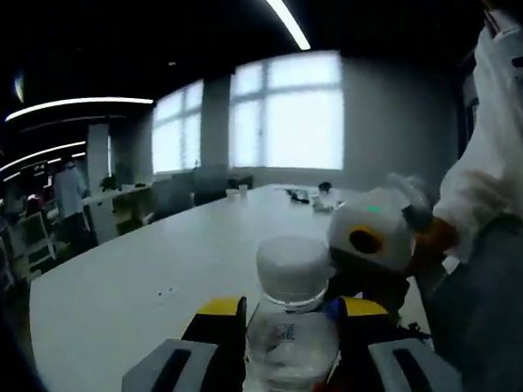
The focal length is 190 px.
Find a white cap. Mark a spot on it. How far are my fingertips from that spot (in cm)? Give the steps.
Where the fingertips would meet: pixel (281, 290), depth ≈ 12.4 cm
White cap: pixel (293, 264), depth ≈ 7.7 cm
Ahead = object depth - fingertip depth = 7.7 - 12.4 = -4.7 cm
Right of the fingertips ≈ 0.6 cm
Down from the fingertips ≈ -3.1 cm
Straight-line distance = √(ahead² + right² + down²) = √((-4.7)² + 0.6² + (-3.1)²) = 5.7 cm
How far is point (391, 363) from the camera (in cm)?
4.5
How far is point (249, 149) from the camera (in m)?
2.766
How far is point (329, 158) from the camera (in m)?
2.387
